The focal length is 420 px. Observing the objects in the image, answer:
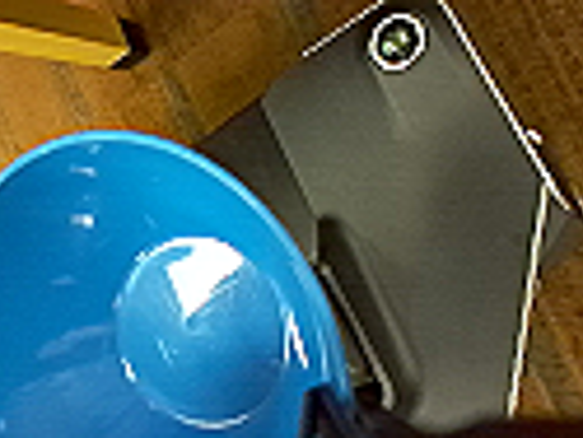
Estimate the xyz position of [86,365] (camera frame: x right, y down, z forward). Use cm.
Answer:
(-9.4, 6.7, 18.8)

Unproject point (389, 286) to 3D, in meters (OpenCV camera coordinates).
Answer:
(0.108, 0.075, 0.473)

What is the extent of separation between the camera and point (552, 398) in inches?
28.19

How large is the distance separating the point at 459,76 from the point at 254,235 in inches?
13.58

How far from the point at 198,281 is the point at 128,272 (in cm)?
3.5

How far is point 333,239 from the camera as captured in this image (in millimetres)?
492

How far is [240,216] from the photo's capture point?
0.153 m

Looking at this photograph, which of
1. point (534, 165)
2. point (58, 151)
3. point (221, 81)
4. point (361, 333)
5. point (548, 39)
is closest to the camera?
point (58, 151)

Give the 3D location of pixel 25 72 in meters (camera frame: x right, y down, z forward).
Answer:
(-0.711, -0.394, 1.090)

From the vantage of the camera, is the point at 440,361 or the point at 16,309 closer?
the point at 16,309

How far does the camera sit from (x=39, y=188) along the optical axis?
0.160 m

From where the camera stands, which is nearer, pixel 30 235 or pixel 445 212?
pixel 30 235

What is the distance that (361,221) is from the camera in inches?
18.92

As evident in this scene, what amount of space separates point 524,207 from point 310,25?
52.1 cm

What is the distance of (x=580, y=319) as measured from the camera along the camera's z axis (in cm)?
67.6

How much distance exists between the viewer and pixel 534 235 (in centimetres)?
40.0

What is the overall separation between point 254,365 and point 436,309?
31.8 cm

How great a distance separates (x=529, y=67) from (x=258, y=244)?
2.088ft

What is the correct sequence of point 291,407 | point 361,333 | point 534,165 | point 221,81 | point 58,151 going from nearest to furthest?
1. point 58,151
2. point 291,407
3. point 534,165
4. point 361,333
5. point 221,81

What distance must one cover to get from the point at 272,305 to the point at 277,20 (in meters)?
0.722

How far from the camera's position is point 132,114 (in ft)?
3.155

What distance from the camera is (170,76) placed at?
898 millimetres

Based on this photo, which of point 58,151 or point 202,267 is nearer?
point 58,151
